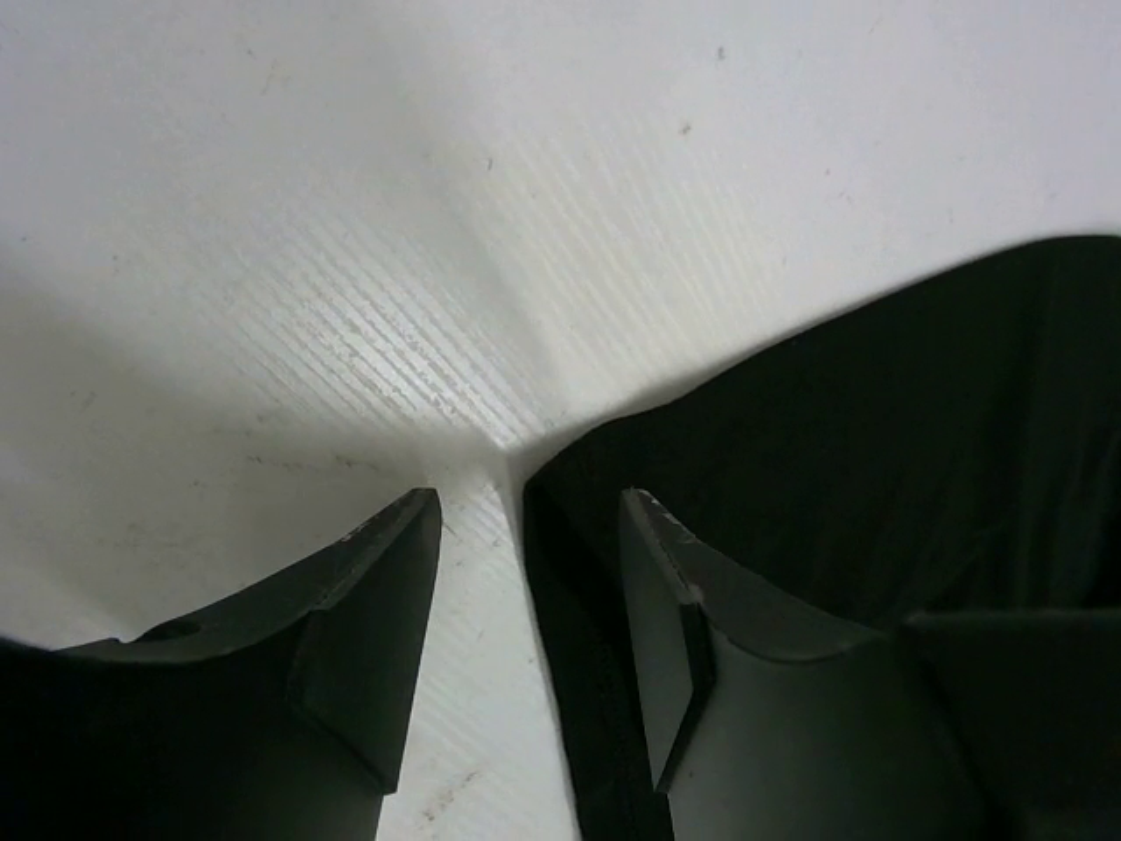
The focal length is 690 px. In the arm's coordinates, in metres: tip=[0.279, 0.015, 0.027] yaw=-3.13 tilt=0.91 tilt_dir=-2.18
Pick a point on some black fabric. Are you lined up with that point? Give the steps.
Black fabric: at (908, 456)
Where the gripper would land if lowered vertically: (481, 488)
Offset right in the image ≈ 0.192 m
Offset up in the image ≈ -0.016 m, after correcting for the viewing angle (in raw pixels, the point is above the landing spot)
Image right, in the arm's axes = (cos(yaw), sin(yaw)) = (cos(-3.13), sin(-3.13)) = (-1.000, -0.012)
Image up, in the arm's axes = (-sin(yaw), cos(yaw)) = (0.012, -1.000)
Move = offset right · image right + offset up · image up = 0.192 · (-1.000, -0.012) + (-0.016) · (0.012, -1.000) = (-0.192, 0.014) m
New position = tip + move = (0.279, 0.015) + (-0.192, 0.014) = (0.087, 0.029) m
Distance to move = √((-0.192)² + 0.014²) = 0.193 m
Lined up (within 0.02 m)? 0.193 ≥ 0.02, so no
